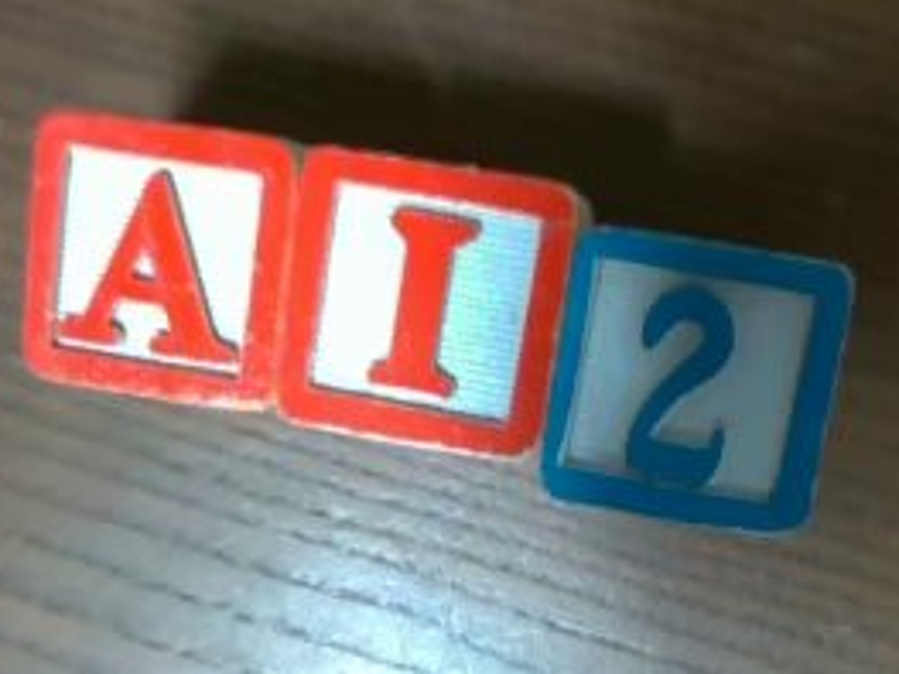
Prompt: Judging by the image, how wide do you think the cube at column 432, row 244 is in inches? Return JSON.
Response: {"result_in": 1.2}

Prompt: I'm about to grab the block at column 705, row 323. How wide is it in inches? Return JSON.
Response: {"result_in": 1.2}

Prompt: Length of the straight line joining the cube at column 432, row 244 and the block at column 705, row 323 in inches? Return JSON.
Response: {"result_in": 1.2}

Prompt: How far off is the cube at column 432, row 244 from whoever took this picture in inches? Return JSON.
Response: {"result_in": 4.7}

